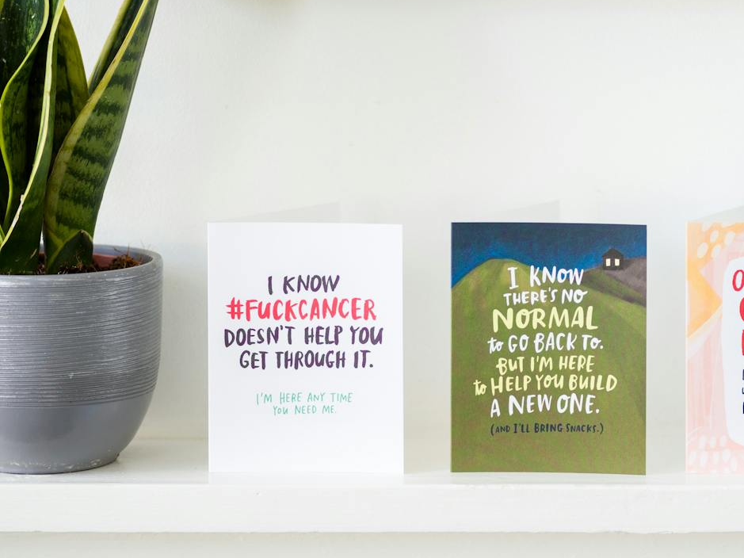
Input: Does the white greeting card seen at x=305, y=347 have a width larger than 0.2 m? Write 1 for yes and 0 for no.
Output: 0
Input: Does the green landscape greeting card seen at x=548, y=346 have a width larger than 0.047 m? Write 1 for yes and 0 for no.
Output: 1
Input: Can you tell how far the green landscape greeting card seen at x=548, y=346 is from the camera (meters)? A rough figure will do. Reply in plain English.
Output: Along the camera's viewing axis, the green landscape greeting card seen at x=548, y=346 is 0.83 m out.
